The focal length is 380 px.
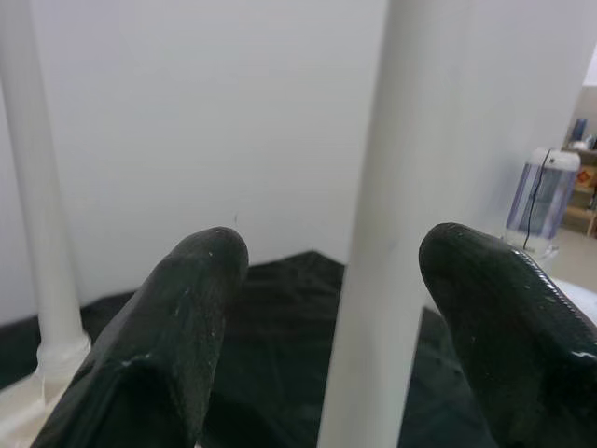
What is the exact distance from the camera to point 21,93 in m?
0.26

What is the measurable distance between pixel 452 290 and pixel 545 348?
2.2 cm

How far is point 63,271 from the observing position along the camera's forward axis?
305 mm

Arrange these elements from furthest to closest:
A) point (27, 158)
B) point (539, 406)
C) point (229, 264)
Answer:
point (27, 158)
point (229, 264)
point (539, 406)

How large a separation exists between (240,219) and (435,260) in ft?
1.82

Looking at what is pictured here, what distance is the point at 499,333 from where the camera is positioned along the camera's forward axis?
2.61 inches

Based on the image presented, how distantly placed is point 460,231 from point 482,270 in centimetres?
1.9

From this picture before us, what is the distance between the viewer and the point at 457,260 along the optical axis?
3.18 inches

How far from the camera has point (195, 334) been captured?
6.3 centimetres

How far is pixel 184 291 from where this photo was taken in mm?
65

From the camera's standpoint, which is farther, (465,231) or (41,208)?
(41,208)

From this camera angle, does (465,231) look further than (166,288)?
Yes

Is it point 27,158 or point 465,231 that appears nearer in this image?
point 465,231

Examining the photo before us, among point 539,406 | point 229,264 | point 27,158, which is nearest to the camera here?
point 539,406

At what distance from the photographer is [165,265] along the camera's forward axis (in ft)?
0.23

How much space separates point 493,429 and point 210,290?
56mm

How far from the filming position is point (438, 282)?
0.279 ft

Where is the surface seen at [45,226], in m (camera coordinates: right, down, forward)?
(-0.201, 0.000, 0.288)

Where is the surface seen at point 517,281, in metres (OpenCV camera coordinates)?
(0.038, 0.010, 0.068)

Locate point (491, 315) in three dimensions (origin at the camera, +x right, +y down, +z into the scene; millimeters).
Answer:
(34, 16, 68)

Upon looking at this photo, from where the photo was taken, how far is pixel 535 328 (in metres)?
0.06
